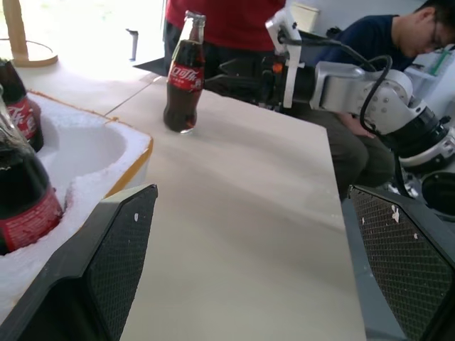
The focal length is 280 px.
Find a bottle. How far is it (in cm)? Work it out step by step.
Pixel: (185, 78)
Edge pixels: (175, 131), (198, 14)
Size in pixels = sqrt((198 - 175)**2 + (131 - 14)**2) = 119 px
Actual size ~ 18.0 cm
Distance from the camera = focal length * actual size / size in pixels = 280 * 18.0 / 119 = 42.4 cm
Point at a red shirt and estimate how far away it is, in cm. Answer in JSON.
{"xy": [236, 21], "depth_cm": 82.4}
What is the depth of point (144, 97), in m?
0.554
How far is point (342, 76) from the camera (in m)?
0.344
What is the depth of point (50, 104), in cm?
25.8
